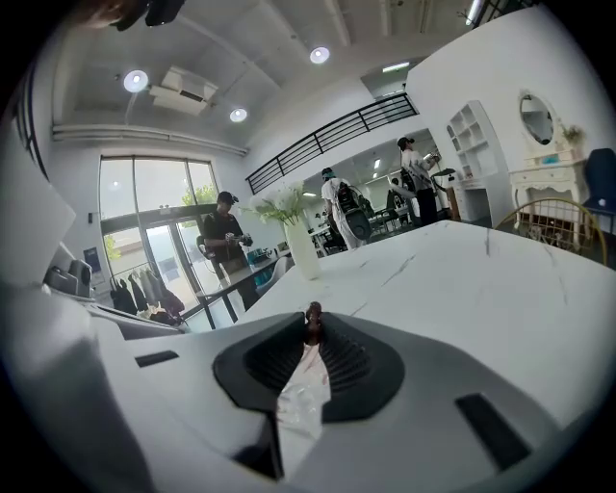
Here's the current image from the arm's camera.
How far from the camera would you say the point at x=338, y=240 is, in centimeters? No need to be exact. 296 centimeters
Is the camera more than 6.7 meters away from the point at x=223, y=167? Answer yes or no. No
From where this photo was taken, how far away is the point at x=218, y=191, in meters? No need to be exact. 4.40 meters
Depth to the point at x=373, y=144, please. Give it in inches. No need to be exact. 129 inches
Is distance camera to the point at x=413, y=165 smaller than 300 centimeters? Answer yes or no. Yes
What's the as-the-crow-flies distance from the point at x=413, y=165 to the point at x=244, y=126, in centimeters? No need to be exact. 642 centimeters
